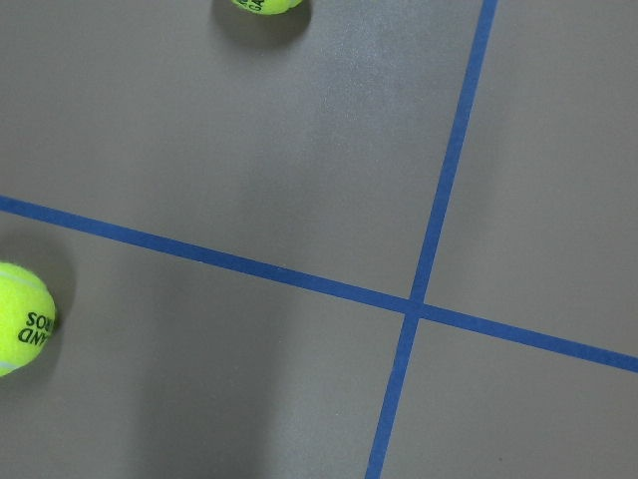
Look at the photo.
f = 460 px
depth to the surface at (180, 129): 31.8cm.
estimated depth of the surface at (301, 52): 32.2cm.
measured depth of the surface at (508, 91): 32.3cm.
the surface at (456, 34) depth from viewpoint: 32.4cm.
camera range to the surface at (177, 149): 31.7cm.
